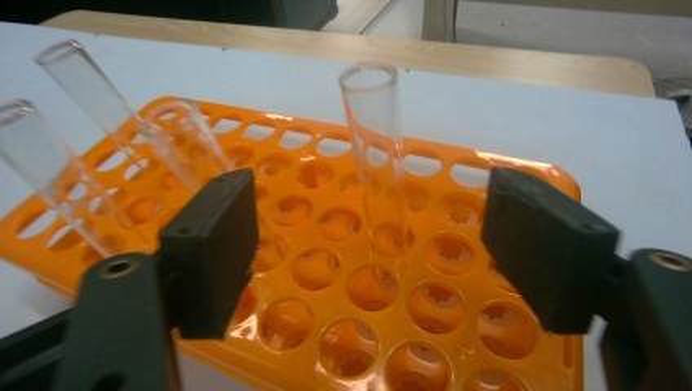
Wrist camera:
Let me know the depth of the orange rack at (456, 269). Answer in inches. Answer: ~5.1in
Looking at this photo, is the surface at (485, 282) farther from the camera than the surface at (448, 51)? Answer: no
I want to know how far the surface at (461, 114) is from the camera. Answer in inches. Answer: ~10.5in
Report the depth value at the surface at (325, 145). Answer in inches. Answer: ~7.5in
Depth of the surface at (69, 349) from the viewer in inches? Answer: ~1.9in
